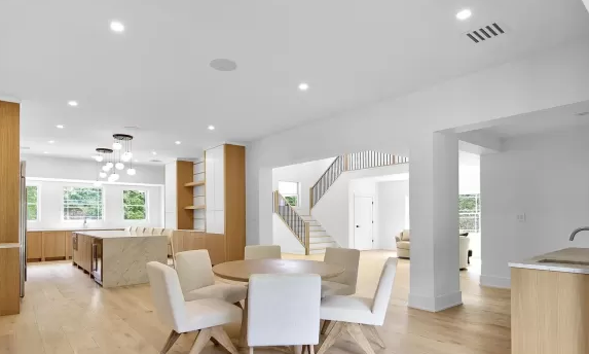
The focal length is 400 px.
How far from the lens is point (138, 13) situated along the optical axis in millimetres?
2958

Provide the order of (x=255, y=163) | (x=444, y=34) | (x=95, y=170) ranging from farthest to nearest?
1. (x=95, y=170)
2. (x=255, y=163)
3. (x=444, y=34)

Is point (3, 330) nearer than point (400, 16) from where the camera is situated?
No

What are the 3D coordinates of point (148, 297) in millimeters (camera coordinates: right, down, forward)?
(-2041, 1684, 5547)

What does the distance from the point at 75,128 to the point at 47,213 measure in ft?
15.4

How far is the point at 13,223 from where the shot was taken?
495 centimetres

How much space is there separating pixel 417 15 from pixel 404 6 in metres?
0.20

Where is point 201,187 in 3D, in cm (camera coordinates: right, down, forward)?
(-247, 29, 1058)

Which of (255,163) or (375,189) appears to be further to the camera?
(375,189)

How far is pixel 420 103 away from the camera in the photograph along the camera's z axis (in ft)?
16.3

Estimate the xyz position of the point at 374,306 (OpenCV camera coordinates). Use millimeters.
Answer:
(617, 998, 3147)

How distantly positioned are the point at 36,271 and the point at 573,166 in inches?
385

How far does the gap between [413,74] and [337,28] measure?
1.47 meters

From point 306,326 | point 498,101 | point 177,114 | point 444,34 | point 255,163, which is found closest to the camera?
point 306,326

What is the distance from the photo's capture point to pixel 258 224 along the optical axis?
819 cm

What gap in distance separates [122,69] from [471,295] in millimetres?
5398

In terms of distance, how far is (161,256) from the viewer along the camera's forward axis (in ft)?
22.8

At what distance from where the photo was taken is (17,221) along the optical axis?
16.3ft

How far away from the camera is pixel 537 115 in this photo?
4.11m

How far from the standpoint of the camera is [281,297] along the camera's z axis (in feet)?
8.60

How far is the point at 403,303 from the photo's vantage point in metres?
5.29

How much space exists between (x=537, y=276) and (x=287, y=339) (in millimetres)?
1763

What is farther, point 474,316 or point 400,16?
point 474,316
